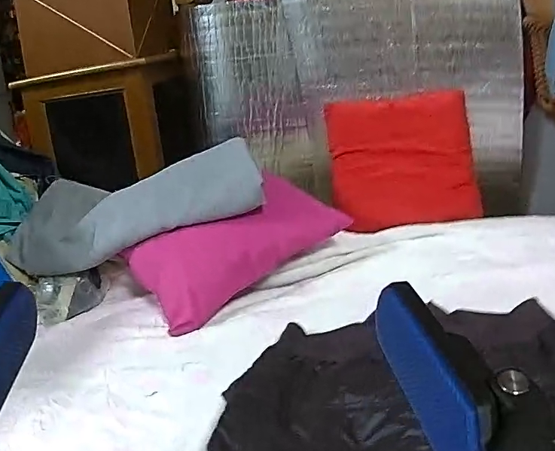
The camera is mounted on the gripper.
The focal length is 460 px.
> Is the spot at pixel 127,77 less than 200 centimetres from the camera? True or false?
true
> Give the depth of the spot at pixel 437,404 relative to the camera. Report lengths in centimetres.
9.4 centimetres
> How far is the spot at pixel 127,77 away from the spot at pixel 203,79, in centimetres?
25.5 centimetres
